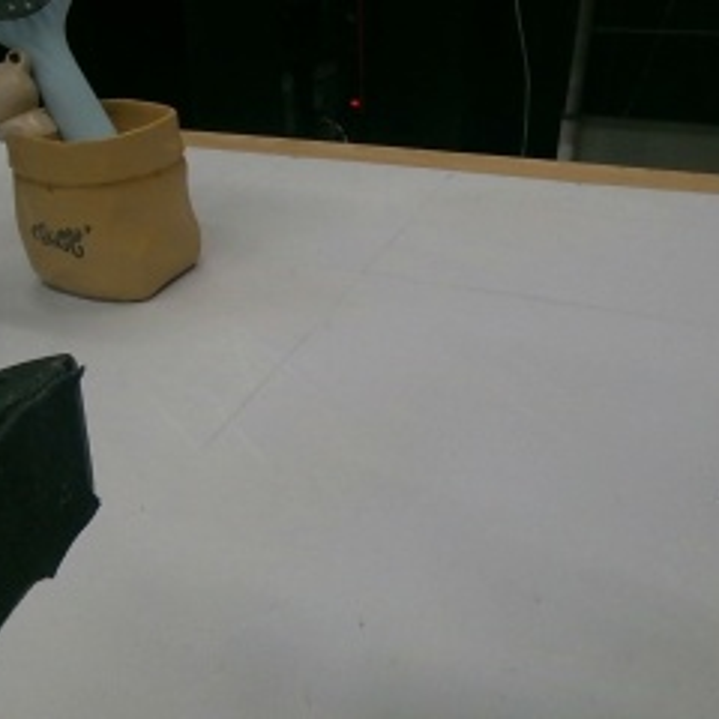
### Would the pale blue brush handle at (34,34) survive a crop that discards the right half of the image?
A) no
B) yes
B

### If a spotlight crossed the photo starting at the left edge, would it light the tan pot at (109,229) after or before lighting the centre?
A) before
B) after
A

